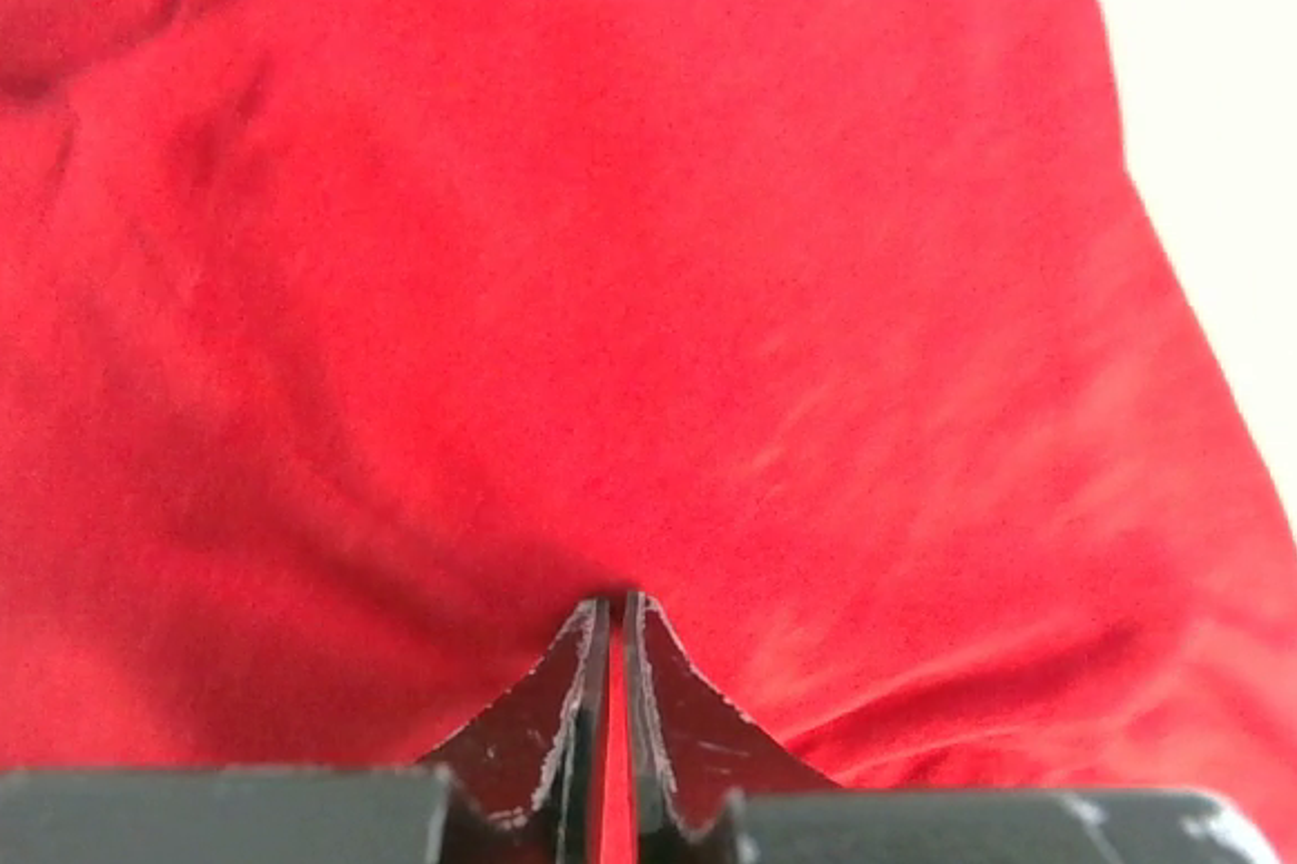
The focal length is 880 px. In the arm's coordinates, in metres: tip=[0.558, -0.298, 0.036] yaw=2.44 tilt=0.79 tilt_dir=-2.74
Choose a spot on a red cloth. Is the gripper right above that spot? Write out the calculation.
Red cloth: pixel (358, 318)
Going straight down, the gripper lands at: (612, 615)
Gap right in the picture ≈ -0.039 m
Gap up in the picture ≈ 0.049 m
Picture right, in the arm's axes = (cos(yaw), sin(yaw)) = (cos(2.44), sin(2.44)) = (-0.764, 0.645)
Picture up, in the arm's axes = (-sin(yaw), cos(yaw)) = (-0.645, -0.764)
Move = gap right × picture right + gap up × picture up = -0.039 × (-0.764, 0.645) + 0.049 × (-0.645, -0.764) = (-0.002, -0.063) m
New position = tip + move = (0.558, -0.298) + (-0.002, -0.063) = (0.556, -0.361) m
Length of the move = √((-0.002)² + (-0.063)²) = 0.063 m
Lined up (within 0.02 m)? 0.063 ≥ 0.02, so no
